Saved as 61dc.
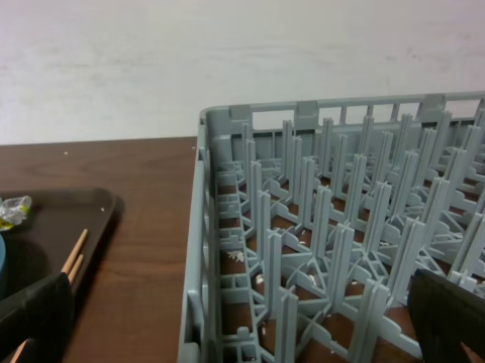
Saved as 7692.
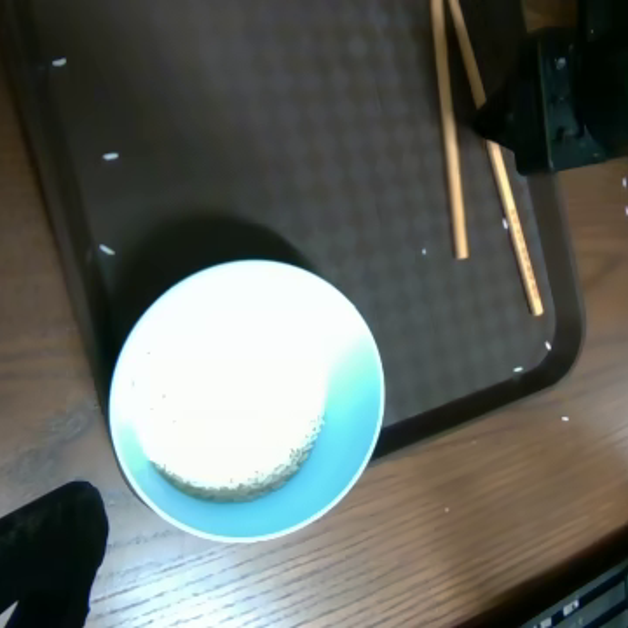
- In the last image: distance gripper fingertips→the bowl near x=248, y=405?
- 0.190 m from the fingertips.
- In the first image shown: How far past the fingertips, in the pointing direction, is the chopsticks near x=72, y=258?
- Approx. 0.199 m.
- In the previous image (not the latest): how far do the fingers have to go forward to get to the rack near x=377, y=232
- 0.185 m.
